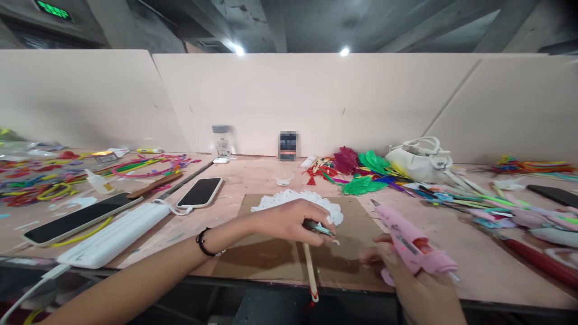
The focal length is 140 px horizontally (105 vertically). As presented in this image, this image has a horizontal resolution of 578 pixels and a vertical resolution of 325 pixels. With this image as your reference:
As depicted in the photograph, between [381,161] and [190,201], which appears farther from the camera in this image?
[381,161]

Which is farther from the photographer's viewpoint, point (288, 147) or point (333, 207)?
point (288, 147)

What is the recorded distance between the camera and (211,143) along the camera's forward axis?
0.675 metres

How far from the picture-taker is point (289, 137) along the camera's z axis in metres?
0.645

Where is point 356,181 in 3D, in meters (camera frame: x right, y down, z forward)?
(0.244, 0.076, 0.484)

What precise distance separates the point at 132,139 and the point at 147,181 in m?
0.464

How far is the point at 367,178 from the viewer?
0.492 meters

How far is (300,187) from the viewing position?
47.0cm

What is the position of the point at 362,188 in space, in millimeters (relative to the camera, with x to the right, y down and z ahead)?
(252, 101, 460)

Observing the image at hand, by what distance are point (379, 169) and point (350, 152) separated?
15.0 cm

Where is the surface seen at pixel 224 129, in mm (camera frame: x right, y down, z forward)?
(-256, -197, 615)

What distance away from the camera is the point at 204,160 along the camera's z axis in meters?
0.668

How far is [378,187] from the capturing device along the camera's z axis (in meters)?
0.472

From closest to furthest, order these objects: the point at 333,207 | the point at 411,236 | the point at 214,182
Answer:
the point at 411,236 < the point at 333,207 < the point at 214,182

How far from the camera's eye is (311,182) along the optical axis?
19.56 inches

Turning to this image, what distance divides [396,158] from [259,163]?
56.4 centimetres

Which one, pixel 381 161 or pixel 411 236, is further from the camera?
pixel 381 161

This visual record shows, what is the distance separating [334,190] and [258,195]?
0.236 metres

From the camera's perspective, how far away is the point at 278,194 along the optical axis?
0.417 meters

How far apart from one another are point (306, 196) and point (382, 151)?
1.700ft

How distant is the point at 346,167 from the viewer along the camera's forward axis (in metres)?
0.579

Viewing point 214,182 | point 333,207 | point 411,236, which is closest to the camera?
point 411,236

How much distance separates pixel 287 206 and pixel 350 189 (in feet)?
1.007
